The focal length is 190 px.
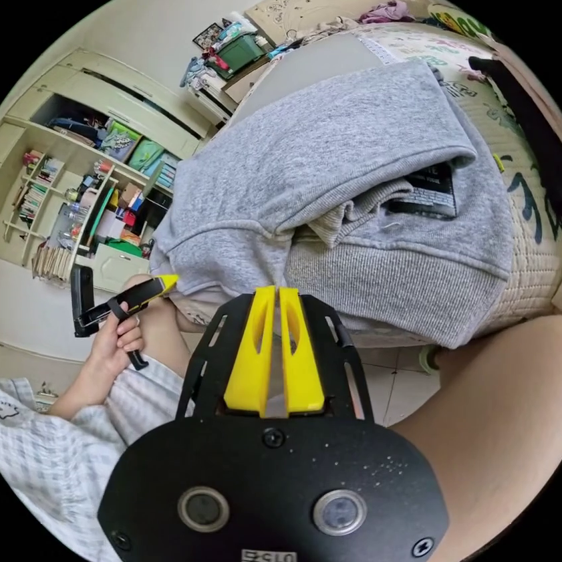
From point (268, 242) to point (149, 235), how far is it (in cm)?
243.3

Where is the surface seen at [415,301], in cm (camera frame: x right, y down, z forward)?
(10.6, 1.4, 12.5)

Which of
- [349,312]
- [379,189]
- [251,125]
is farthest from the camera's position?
[251,125]

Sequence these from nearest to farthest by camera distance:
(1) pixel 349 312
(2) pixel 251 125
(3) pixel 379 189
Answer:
(3) pixel 379 189
(1) pixel 349 312
(2) pixel 251 125

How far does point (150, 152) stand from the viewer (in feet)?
4.740

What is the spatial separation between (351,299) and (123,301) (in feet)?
1.114

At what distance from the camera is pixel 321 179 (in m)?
0.132

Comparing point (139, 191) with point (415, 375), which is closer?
point (415, 375)

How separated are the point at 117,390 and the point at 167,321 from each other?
0.624 ft

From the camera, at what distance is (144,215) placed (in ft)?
5.539

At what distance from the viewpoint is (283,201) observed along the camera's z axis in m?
0.154

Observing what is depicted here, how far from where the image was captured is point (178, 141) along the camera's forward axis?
1642 millimetres

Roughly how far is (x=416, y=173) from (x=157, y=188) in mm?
2210

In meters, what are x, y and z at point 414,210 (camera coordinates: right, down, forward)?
(0.104, -0.056, 0.120)

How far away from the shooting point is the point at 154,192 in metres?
1.519

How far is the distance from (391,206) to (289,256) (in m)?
0.105

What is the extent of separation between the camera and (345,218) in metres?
0.142

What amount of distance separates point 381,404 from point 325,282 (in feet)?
1.902

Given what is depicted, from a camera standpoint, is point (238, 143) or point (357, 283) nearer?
point (357, 283)

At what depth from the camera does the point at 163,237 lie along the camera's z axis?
0.316m

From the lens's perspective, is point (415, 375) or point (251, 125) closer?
point (251, 125)

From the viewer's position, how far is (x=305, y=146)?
170 millimetres

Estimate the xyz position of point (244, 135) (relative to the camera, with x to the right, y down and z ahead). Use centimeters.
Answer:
(-6.2, -26.5, 27.8)
